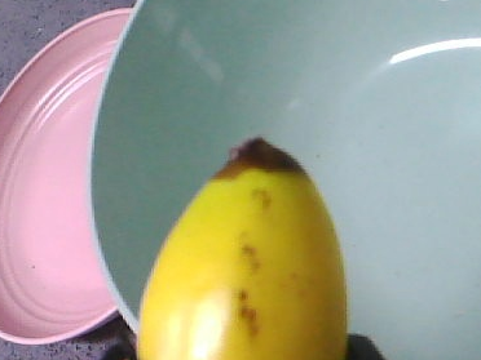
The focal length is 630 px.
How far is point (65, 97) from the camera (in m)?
0.421
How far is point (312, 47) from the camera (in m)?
0.275
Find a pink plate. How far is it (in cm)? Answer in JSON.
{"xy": [27, 266], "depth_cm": 38.6}
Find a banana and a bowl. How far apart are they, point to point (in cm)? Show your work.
Banana: at (243, 336), depth: about 9.2 cm
Bowl: at (433, 62), depth: about 25.8 cm
Difference across the image: about 11.6 cm
Depth difference = 25.8 - 9.2 = 16.6 cm
Total distance = sqrt(difference across the image^2 + depth difference^2) = sqrt(11.6^2 + 16.6^2) = 20.3 cm
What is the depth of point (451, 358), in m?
0.202
